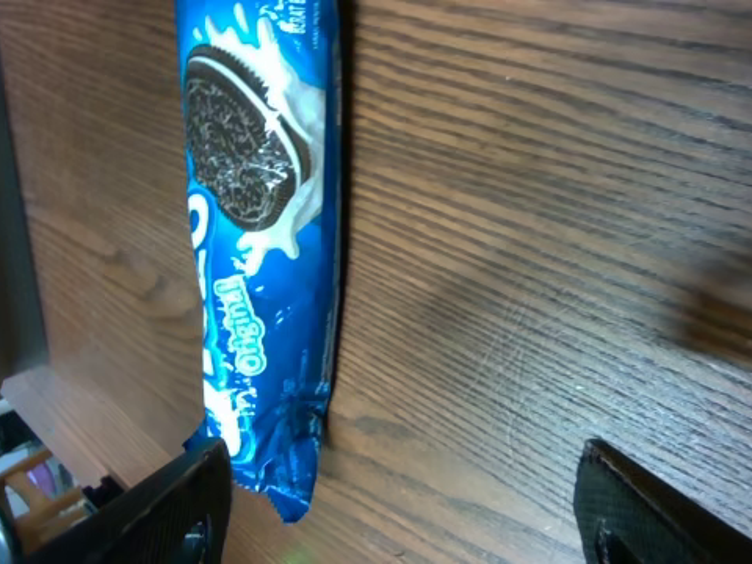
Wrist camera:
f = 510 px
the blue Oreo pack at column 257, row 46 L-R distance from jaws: left 35 mm
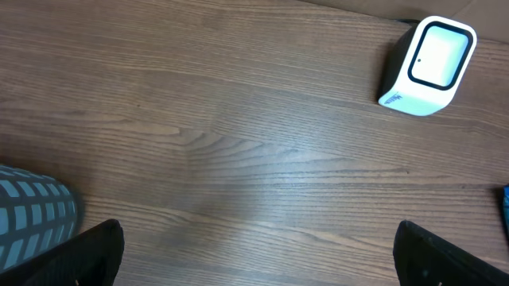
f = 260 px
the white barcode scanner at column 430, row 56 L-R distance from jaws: right 248 mm
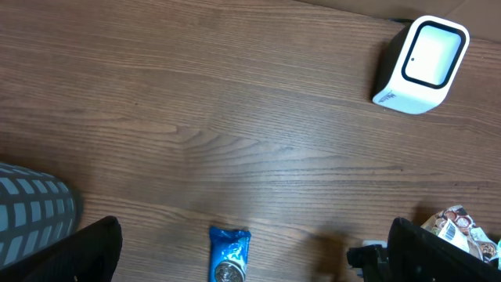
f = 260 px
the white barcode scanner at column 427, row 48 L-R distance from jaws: right 251 mm
